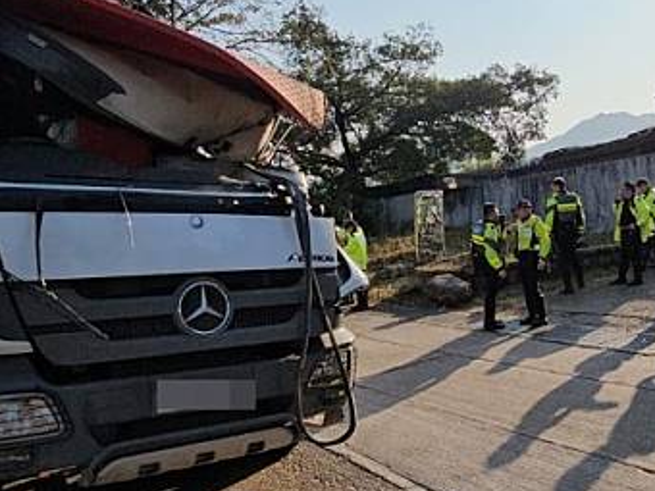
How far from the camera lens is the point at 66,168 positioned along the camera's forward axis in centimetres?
378

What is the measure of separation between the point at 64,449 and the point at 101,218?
1016 mm

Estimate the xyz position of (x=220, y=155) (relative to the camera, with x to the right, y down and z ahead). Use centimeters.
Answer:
(-64, -55, 453)

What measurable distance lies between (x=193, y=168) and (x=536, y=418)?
10.4 ft

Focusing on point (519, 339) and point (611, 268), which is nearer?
point (519, 339)

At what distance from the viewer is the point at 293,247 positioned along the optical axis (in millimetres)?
3955

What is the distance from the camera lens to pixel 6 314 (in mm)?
3210

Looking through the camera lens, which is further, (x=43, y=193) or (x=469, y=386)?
(x=469, y=386)

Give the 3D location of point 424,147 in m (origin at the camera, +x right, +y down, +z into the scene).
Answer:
(3.88, -3.90, 29.25)

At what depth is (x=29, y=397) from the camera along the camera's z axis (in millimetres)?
3172

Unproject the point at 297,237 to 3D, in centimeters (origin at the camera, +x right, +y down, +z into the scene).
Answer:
(-16, -4, 400)

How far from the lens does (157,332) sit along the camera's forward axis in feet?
11.4

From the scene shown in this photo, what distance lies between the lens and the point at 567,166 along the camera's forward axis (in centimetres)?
2143

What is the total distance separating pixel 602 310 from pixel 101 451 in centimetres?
818

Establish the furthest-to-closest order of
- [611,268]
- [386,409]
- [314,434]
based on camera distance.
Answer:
[611,268]
[386,409]
[314,434]

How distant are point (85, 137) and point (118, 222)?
77cm

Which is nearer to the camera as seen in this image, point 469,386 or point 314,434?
point 314,434

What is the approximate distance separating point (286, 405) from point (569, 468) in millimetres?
1876

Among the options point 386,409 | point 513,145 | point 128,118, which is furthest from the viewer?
point 513,145

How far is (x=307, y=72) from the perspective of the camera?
27023mm

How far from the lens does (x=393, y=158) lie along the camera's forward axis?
1155 inches

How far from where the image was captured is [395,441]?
5.35 m

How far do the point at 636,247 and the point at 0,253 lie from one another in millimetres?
10597
